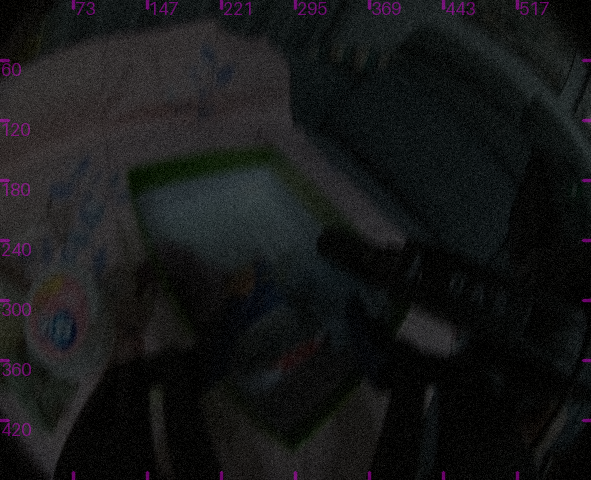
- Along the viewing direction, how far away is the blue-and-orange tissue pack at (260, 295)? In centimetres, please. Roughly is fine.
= 14
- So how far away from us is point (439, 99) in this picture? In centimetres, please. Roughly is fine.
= 52
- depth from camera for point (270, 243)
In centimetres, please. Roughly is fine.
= 28
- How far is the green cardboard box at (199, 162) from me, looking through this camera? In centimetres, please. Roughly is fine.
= 22
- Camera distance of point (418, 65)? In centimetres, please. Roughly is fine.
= 54
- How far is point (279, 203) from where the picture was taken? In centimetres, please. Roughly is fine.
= 32
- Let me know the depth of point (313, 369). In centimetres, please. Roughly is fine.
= 19
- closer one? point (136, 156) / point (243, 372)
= point (243, 372)
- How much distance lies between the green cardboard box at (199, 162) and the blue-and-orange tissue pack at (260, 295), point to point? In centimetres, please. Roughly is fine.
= 17
